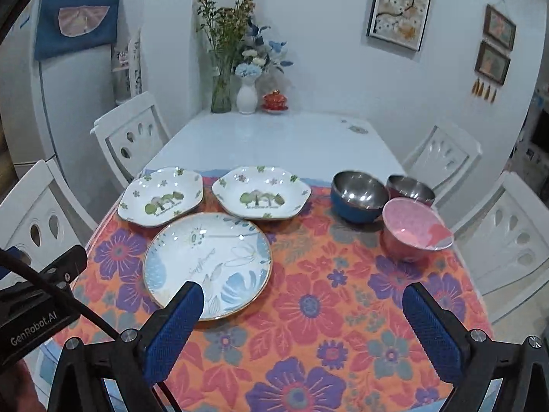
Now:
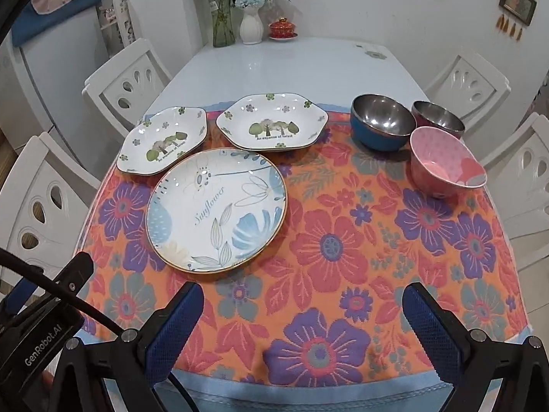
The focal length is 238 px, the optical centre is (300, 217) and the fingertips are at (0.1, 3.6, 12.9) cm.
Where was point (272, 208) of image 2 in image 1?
[258, 270]
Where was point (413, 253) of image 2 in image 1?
[384, 310]
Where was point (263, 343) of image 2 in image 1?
[246, 385]
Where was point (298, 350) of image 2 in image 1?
[278, 393]
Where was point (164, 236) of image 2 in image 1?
[158, 284]
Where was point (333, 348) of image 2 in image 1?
[311, 392]
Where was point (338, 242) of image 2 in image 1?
[316, 301]
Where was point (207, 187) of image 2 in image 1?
[200, 246]
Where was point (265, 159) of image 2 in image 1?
[254, 226]
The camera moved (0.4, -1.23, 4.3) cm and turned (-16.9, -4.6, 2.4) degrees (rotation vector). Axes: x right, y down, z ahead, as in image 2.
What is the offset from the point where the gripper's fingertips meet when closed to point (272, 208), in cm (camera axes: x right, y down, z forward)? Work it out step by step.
Match in image 1: (258, 270)
Lens distortion: small
Corrected for the turn = (258, 270) rotated by (16.9, 4.6, -2.4) degrees = (279, 200)
Shift in y = 200 - 208 = -8 px, too small to triangulate
Depth ≈ 31.4 cm
Right of the camera = (x - centre x) · depth / focal length = (272 - 300) · 31.4 / 238 = -3.7 cm
Down from the camera = (y - centre y) · depth / focal length = (208 - 217) · 31.4 / 238 = -1.2 cm
From the fingertips = (right, down, depth) - fingertips = (-3.7, -1.2, 31.4) - (0.1, 3.6, 12.9) = (-3.8, -4.8, 18.5) cm
Between the fingers? no
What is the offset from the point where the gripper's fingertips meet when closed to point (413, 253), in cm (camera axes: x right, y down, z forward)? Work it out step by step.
Match in image 1: (384, 310)
Lens distortion: too large to triangulate
Depth ≈ 29.5 cm
Right of the camera ≈ 15.4 cm
Down from the camera ≈ 4.9 cm
From the fingertips = (right, down, depth) - fingertips = (15.4, 4.9, 29.5) - (0.1, 3.6, 12.9) = (15.3, 1.3, 16.6) cm
Between the fingers? no
